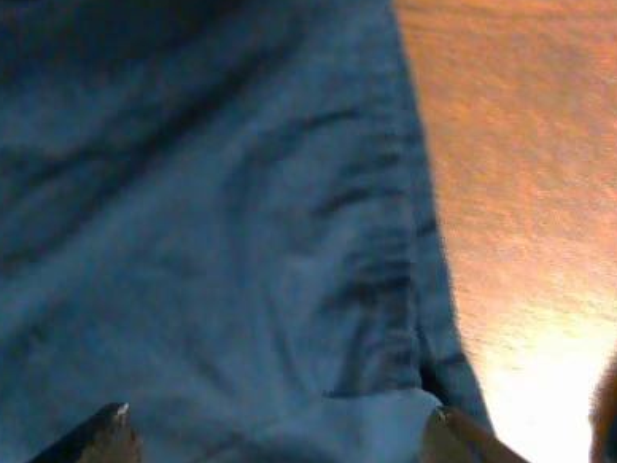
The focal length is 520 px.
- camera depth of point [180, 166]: 0.212 metres
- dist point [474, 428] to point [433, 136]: 0.143 metres
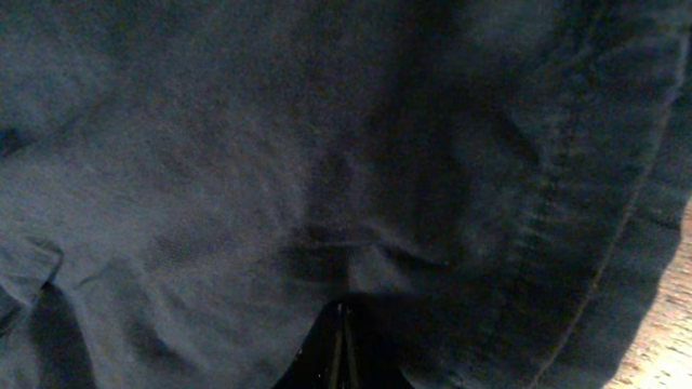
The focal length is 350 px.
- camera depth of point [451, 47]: 0.076 metres
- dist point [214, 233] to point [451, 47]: 0.084 metres
